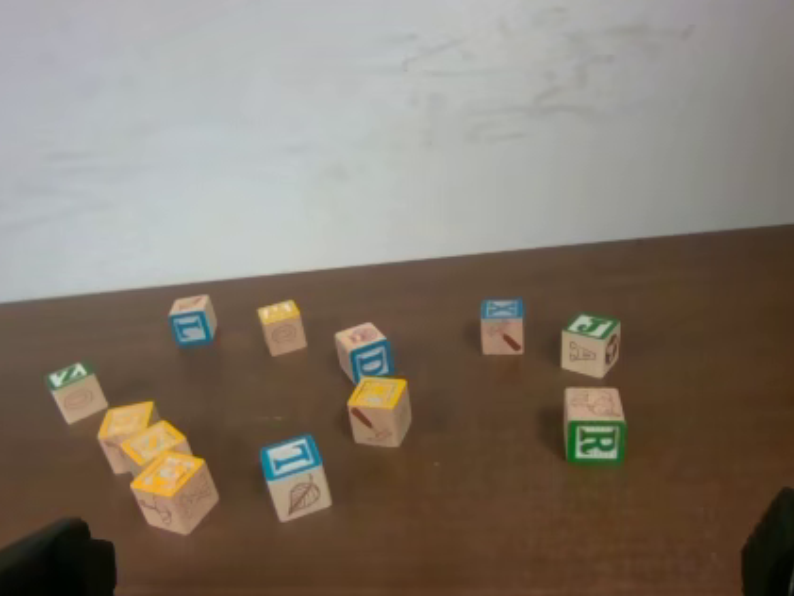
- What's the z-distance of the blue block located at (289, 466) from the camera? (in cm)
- 32.8 centimetres
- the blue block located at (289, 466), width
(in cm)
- 2.8 centimetres
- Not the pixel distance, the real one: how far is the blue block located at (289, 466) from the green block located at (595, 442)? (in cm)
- 16.7 centimetres
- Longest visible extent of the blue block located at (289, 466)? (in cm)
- 4.0 centimetres
